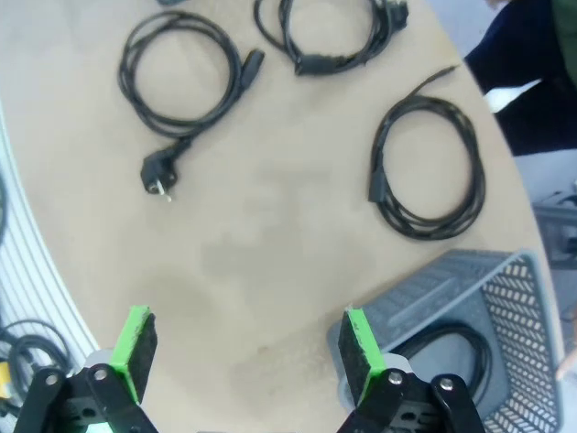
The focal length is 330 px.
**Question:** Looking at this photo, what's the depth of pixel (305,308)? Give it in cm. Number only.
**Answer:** 36.5

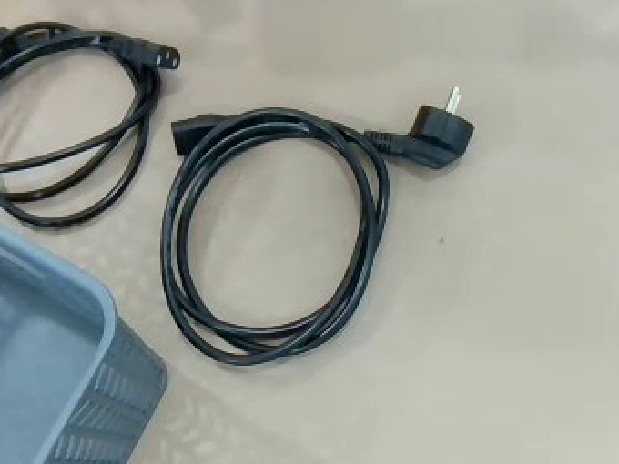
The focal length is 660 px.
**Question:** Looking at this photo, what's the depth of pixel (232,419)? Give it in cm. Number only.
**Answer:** 37.4

